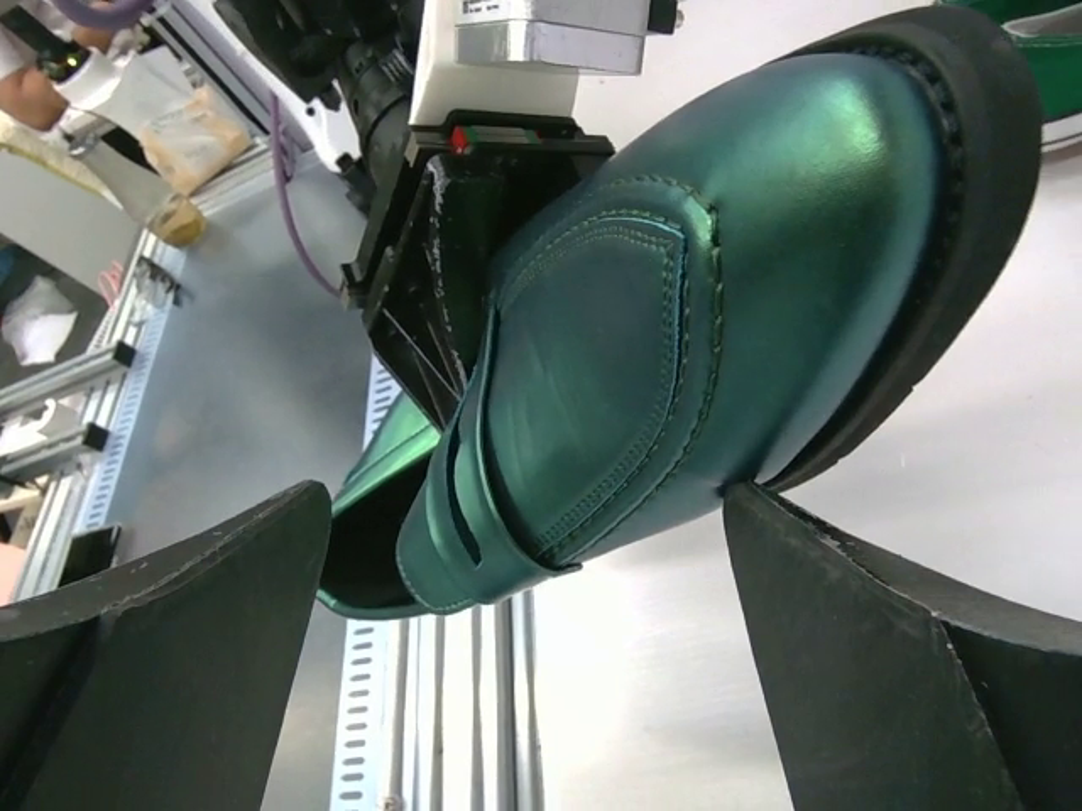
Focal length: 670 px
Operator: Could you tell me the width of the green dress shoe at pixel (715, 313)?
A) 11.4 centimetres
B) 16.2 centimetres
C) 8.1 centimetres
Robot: C
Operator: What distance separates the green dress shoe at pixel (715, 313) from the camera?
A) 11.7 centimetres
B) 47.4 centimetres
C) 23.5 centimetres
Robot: A
